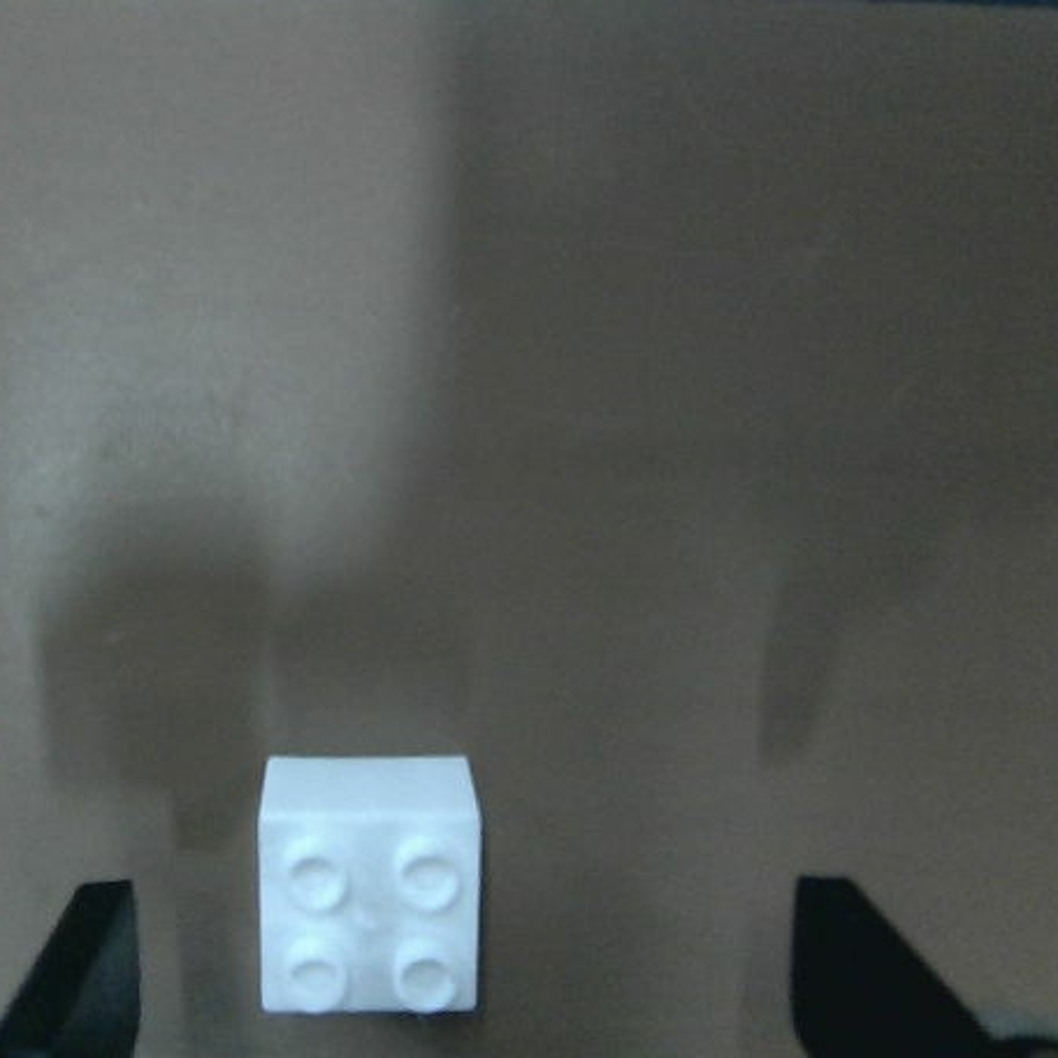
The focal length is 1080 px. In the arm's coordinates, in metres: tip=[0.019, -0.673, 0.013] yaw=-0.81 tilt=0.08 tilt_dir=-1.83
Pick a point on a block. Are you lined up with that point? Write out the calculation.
Block: at (370, 915)
Spot straight below the gripper: (470, 891)
Error right in the picture ~ -0.015 m
Error up in the picture ~ -0.005 m
Picture right, in the arm's axes = (cos(yaw), sin(yaw)) = (cos(-0.81), sin(-0.81)) = (0.689, -0.724)
Picture up, in the arm's axes = (-sin(yaw), cos(yaw)) = (0.724, 0.689)
Move = error right * picture right + error up * picture up = -0.015 * (0.689, -0.724) + (-0.005) * (0.724, 0.689) = (-0.014, 0.007) m
Target = tip + move = (0.019, -0.673) + (-0.014, 0.007) = (0.005, -0.666) m
Distance to move = sqrt((-0.014)**2 + 0.007**2) = 0.016 m
Lined up (within 0.02 m)? 0.016 < 0.02, so yes
